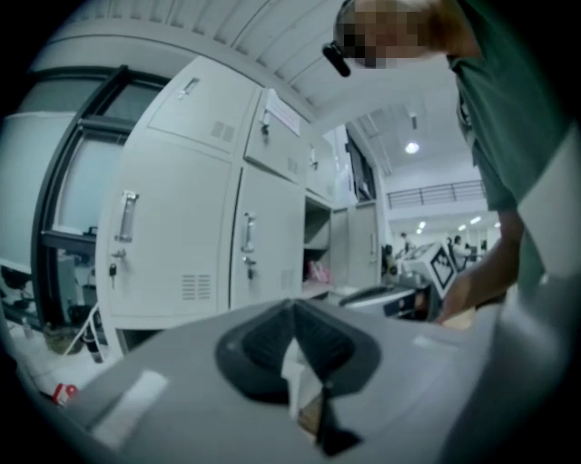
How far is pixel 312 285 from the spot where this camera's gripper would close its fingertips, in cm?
60.5

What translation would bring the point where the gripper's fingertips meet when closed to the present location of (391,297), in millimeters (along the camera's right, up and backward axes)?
(122, -33, -36)

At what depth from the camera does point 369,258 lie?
0.57 m

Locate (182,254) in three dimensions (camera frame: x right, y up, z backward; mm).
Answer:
(-248, -50, -261)

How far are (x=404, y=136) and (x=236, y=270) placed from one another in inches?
255.48

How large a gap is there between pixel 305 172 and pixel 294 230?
278mm

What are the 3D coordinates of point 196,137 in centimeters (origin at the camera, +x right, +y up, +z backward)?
(-25.9, 25.8, -28.2)

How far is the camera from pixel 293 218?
51.0cm

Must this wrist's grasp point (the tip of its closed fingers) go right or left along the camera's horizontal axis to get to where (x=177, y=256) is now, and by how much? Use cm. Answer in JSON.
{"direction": "left", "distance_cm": 26.4}

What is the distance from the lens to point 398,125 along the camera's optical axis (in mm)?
3224

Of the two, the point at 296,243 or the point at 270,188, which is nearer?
the point at 270,188

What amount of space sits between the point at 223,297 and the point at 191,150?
393 millimetres

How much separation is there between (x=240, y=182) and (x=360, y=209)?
0.55 meters

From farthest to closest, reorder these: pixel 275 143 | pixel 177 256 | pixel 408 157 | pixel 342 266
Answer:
pixel 408 157 > pixel 342 266 > pixel 275 143 > pixel 177 256

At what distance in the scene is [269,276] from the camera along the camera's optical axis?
40.7 cm

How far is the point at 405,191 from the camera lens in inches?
191.53

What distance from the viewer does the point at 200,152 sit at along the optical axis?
0.958ft

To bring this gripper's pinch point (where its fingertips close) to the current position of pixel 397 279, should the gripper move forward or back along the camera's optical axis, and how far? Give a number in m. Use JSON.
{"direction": "forward", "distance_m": 0.086}

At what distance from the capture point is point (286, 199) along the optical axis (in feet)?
1.60

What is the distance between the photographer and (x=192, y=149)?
276mm

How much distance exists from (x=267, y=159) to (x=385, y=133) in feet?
18.90

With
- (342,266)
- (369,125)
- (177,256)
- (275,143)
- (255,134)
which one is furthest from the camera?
(369,125)

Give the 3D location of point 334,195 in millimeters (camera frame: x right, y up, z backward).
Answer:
(251, 218, -775)

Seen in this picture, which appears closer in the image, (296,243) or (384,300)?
(384,300)

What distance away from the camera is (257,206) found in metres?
0.39

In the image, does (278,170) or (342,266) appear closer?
(278,170)

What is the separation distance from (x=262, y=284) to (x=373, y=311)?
31.0 cm
